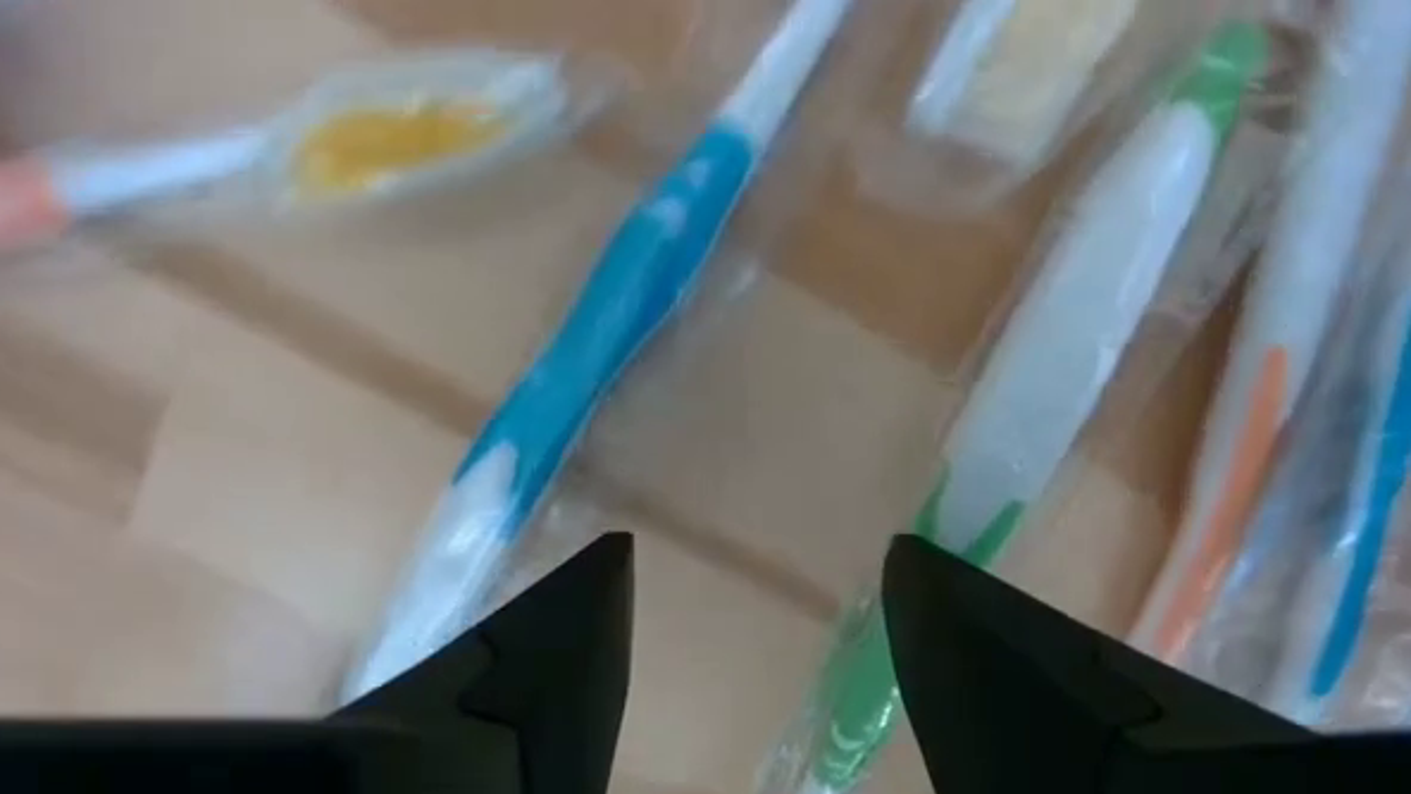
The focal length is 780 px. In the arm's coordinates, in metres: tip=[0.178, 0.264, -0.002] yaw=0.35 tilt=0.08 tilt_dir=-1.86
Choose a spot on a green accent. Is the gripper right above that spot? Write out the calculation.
Green accent: pixel (1235, 56)
Where the gripper would land: (761, 543)
Offset right in the image: about 0.049 m
Offset up in the image: about 0.065 m
Image right, in the arm's axes = (cos(yaw), sin(yaw)) = (cos(0.35), sin(0.35)) = (0.939, 0.343)
Image up, in the arm's axes = (-sin(yaw), cos(yaw)) = (-0.343, 0.939)
Move = offset right * image right + offset up * image up = 0.049 * (0.939, 0.343) + 0.065 * (-0.343, 0.939) = (0.024, 0.078) m
New position = tip + move = (0.178, 0.264) + (0.024, 0.078) = (0.202, 0.342) m
Distance to move = sqrt(0.024^2 + 0.078^2) = 0.082 m
Lined up (within 0.02 m)? 0.082 >= 0.02, so no
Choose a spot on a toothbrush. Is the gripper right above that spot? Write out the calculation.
Toothbrush: pixel (642, 287)
Where the gripper would land: (761, 543)
Offset right in the image: about -0.017 m
Offset up in the image: about 0.039 m
Image right, in the arm's axes = (cos(yaw), sin(yaw)) = (cos(0.35), sin(0.35)) = (0.939, 0.343)
Image up, in the arm's axes = (-sin(yaw), cos(yaw)) = (-0.343, 0.939)
Move = offset right * image right + offset up * image up = -0.017 * (0.939, 0.343) + 0.039 * (-0.343, 0.939) = (-0.029, 0.031) m
New position = tip + move = (0.178, 0.264) + (-0.029, 0.031) = (0.149, 0.295) m
Distance to move = sqrt((-0.029)^2 + 0.031^2) = 0.042 m
Lined up (within 0.02 m)? 0.042 >= 0.02, so no
